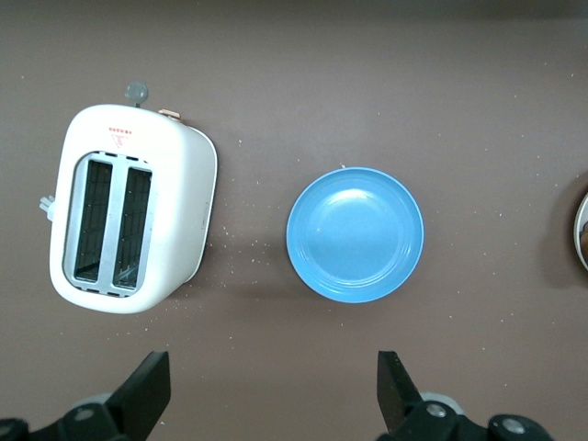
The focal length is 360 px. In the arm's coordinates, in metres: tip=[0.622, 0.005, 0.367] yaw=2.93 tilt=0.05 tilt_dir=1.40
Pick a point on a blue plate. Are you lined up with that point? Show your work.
Blue plate: at (356, 231)
Spot straight below the gripper: (289, 234)
Offset right in the image ≈ 0.098 m
Offset up in the image ≈ 0.000 m
Image right, in the arm's axes = (cos(yaw), sin(yaw)) = (cos(2.93), sin(2.93)) = (-0.978, 0.210)
Image up, in the arm's axes = (-sin(yaw), cos(yaw)) = (-0.210, -0.978)
Move = offset right × image right + offset up × image up = 0.098 × (-0.978, 0.210) + 0.000 × (-0.210, -0.978) = (-0.096, 0.021) m
Target = tip + move = (0.622, 0.005) + (-0.096, 0.021) = (0.526, 0.026) m
Length of the move = √((-0.096)² + 0.021²) = 0.098 m
Lined up (within 0.02 m)? 0.098 ≥ 0.02, so no
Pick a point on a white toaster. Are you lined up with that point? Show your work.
White toaster: at (130, 207)
Spot straight below the gripper: (289, 234)
Offset right in the image ≈ -0.168 m
Offset up in the image ≈ 0.054 m
Image right, in the arm's axes = (cos(yaw), sin(yaw)) = (cos(2.93), sin(2.93)) = (-0.978, 0.210)
Image up, in the arm's axes = (-sin(yaw), cos(yaw)) = (-0.210, -0.978)
Move = offset right × image right + offset up × image up = -0.168 × (-0.978, 0.210) + 0.054 × (-0.210, -0.978) = (0.153, -0.088) m
Target = tip + move = (0.622, 0.005) + (0.153, -0.088) = (0.775, -0.083) m
Length of the move = √(0.153² + (-0.088)²) = 0.177 m
Lined up (within 0.02 m)? 0.177 ≥ 0.02, so no
